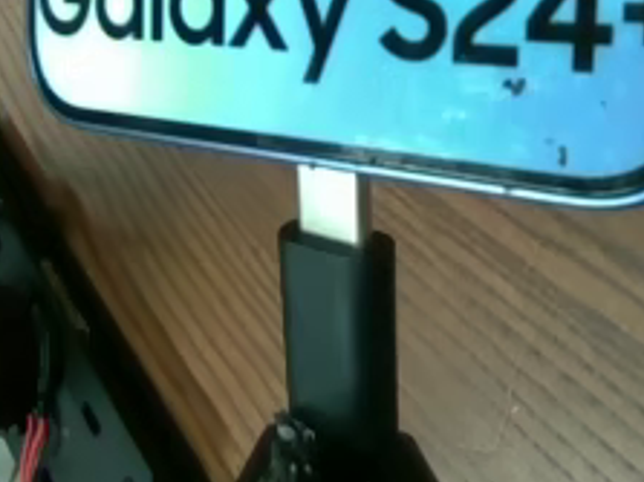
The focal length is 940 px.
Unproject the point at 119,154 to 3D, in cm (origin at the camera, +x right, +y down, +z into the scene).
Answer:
(-9.3, -4.1, 43.8)

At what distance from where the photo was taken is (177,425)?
402mm

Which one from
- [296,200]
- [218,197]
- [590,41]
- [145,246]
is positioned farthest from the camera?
[145,246]

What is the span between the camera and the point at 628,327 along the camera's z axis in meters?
0.277

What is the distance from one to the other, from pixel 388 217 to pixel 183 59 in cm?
25.1

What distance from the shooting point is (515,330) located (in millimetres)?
301

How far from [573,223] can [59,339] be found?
0.742ft

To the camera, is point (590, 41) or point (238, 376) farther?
point (238, 376)

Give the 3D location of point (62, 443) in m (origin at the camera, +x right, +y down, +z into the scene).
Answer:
(-0.107, 0.082, 0.405)

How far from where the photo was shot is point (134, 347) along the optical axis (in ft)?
1.395

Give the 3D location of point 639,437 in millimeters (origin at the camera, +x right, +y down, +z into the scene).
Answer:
(92, 56, 274)

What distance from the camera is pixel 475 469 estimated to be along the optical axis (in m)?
0.309

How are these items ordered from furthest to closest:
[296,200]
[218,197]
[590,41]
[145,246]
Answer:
[145,246] → [218,197] → [296,200] → [590,41]

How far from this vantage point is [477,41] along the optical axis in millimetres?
70

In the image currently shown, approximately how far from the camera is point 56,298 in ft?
1.373

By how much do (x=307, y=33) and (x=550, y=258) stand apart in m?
0.228

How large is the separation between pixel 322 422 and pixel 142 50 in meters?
0.040

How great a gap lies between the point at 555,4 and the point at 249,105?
30 mm

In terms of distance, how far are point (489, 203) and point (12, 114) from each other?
297mm

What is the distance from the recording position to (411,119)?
7.4 centimetres

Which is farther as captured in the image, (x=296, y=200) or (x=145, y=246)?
(x=145, y=246)

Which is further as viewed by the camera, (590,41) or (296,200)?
(296,200)

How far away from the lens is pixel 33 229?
0.452 metres
